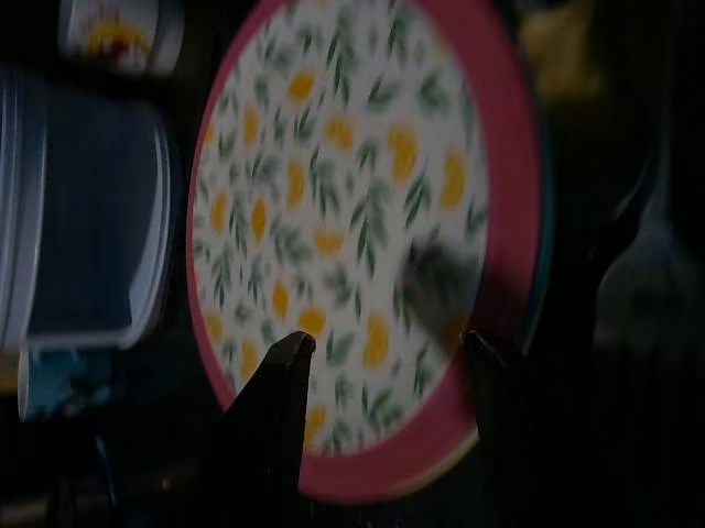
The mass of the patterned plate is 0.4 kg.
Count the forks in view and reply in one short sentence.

There is one fork in view.

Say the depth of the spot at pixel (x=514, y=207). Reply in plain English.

Somewhere near 0.111 meters.

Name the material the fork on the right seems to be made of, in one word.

Metal

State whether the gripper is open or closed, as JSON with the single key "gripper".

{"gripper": "open"}

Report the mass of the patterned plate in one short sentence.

The patterned plate has a mass of 0.4 kg.

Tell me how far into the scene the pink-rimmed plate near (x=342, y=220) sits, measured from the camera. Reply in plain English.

Depth: 0.168 meters.

